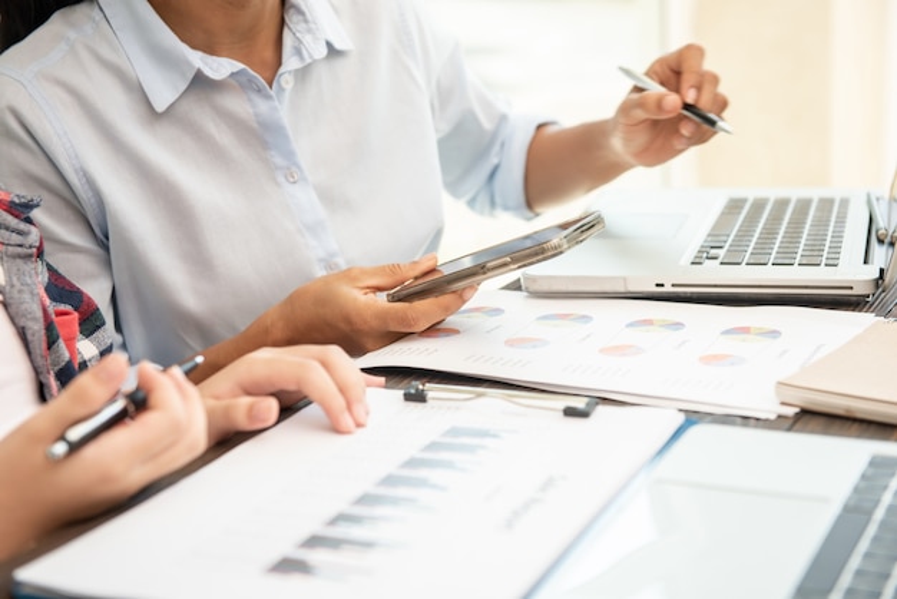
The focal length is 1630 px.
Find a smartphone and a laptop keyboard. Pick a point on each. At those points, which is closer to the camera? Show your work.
Smartphone: pixel (499, 260), depth ≈ 94.6 cm
Laptop keyboard: pixel (777, 232), depth ≈ 112.7 cm
Compare the depths: 94.6 < 112.7
Answer: smartphone
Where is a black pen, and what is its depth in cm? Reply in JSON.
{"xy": [106, 417], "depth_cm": 75.5}
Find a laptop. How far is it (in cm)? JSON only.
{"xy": [727, 245], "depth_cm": 110.4}
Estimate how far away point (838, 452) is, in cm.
78.5
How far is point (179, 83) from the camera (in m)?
1.16
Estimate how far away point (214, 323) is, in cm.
118.8
